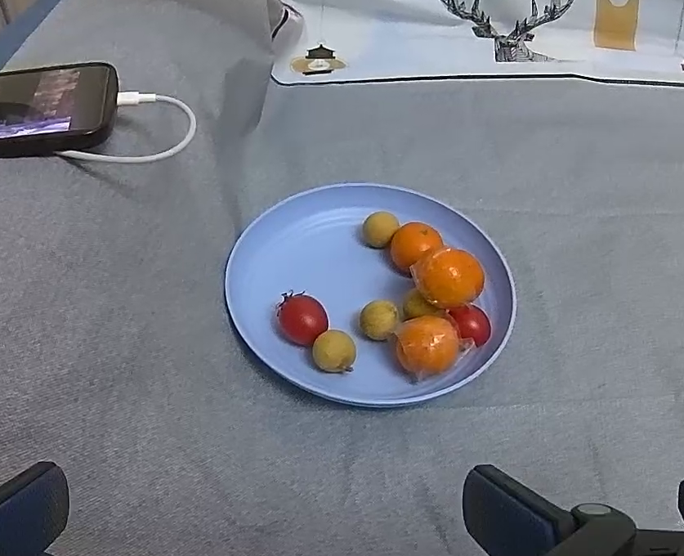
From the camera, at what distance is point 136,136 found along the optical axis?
1.082 feet

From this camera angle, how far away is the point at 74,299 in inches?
10.57

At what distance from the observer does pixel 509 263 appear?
45.9 centimetres

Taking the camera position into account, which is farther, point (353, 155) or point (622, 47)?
point (622, 47)

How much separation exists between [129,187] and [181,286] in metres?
0.07

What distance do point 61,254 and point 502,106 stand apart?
476mm

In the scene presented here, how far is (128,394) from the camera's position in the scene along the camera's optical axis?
0.918 ft

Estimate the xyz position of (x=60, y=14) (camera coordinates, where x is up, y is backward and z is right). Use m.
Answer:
(0.193, -0.371, -0.194)

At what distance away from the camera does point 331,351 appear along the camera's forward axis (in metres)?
0.37

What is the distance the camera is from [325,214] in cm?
46.5

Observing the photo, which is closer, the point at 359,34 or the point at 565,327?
the point at 565,327

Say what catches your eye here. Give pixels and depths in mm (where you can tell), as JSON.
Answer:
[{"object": "white charging cable", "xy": [193, 127]}, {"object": "blue plate", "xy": [288, 257], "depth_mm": 437}, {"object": "printed sheet", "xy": [572, 14], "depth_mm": 680}]

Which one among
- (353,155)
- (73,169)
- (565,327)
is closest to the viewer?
(73,169)

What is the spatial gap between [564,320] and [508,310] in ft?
0.19

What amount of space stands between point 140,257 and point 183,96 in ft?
0.46

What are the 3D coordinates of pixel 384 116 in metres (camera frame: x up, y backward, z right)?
(0.159, -0.587, 0.044)

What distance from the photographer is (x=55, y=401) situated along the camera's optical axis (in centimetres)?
23.9

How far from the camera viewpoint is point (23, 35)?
1.228 ft
